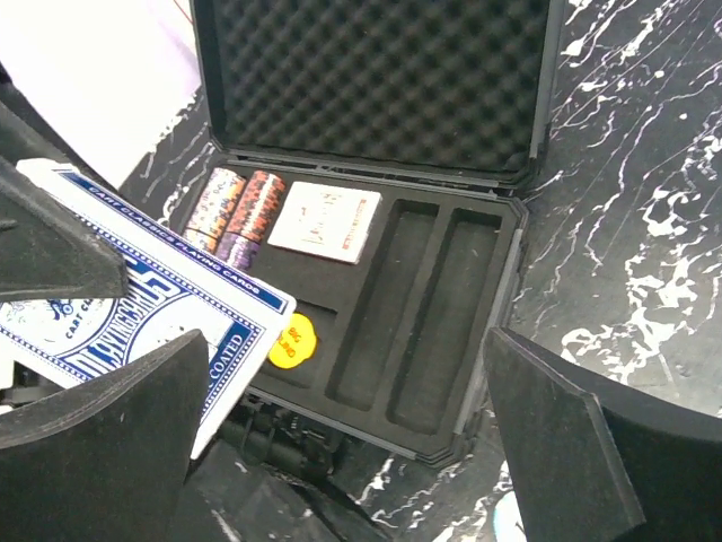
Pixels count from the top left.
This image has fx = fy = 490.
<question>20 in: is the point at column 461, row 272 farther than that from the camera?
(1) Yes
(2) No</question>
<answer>2</answer>
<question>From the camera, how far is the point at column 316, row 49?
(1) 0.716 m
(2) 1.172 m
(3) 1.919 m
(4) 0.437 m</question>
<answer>4</answer>
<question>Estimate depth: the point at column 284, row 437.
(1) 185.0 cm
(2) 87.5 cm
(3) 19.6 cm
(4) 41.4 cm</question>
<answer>4</answer>
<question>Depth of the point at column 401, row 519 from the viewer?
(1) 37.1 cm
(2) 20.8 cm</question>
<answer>1</answer>
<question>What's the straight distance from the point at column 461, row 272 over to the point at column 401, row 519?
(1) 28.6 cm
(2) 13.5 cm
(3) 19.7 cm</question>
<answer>3</answer>
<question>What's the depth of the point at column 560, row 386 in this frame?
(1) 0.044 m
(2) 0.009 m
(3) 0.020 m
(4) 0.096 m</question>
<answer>4</answer>
